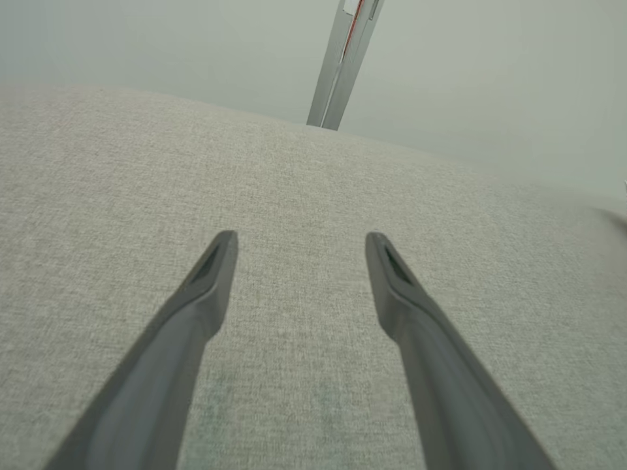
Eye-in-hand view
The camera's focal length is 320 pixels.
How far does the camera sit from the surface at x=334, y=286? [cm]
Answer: 19.6 cm
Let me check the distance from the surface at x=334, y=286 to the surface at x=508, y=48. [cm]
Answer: 69.6 cm
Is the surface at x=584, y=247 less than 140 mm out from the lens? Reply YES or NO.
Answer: NO
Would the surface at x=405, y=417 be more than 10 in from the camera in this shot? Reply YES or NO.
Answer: NO
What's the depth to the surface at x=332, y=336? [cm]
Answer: 17.2 cm
